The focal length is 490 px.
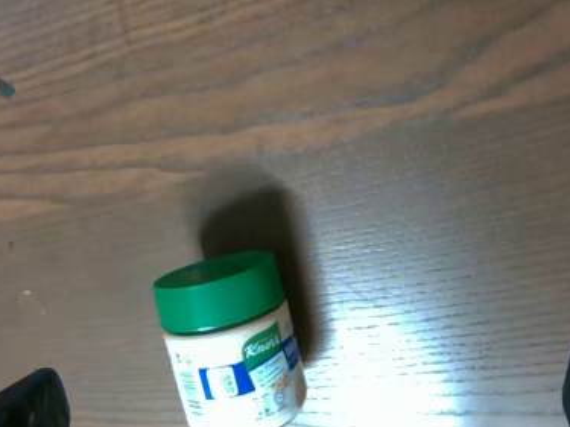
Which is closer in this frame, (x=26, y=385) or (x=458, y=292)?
(x=26, y=385)

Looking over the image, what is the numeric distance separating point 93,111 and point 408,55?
189 millimetres

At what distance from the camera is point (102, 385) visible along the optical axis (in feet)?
1.127

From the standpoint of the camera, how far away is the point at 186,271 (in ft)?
0.882

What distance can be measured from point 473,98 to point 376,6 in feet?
0.216

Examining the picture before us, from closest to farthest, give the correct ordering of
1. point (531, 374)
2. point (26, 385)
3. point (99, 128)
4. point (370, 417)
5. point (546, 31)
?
point (26, 385) → point (546, 31) → point (531, 374) → point (370, 417) → point (99, 128)

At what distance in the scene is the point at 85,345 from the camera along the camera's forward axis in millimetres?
342

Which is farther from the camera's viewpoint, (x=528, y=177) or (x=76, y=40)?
(x=76, y=40)

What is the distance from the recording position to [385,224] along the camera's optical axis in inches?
10.29

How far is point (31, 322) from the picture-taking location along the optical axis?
1.158ft

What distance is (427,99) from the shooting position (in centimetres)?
24.3

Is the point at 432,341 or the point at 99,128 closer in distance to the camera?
the point at 432,341

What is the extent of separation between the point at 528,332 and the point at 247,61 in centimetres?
20.6

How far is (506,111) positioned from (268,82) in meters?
0.122

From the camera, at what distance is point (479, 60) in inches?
9.17

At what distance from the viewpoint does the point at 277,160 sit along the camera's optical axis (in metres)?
0.274

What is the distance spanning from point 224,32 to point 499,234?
0.590 feet

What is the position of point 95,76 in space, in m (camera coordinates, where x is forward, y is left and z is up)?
(0.300, 0.113, 0.082)

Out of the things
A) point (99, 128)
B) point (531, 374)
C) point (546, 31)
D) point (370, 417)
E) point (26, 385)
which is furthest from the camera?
point (99, 128)

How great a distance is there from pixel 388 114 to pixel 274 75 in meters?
0.065

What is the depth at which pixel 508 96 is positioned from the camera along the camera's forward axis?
232 mm

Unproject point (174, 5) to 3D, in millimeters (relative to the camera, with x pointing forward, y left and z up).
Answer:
(276, 61, 115)

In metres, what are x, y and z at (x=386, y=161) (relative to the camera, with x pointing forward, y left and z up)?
(0.255, -0.053, 0.027)
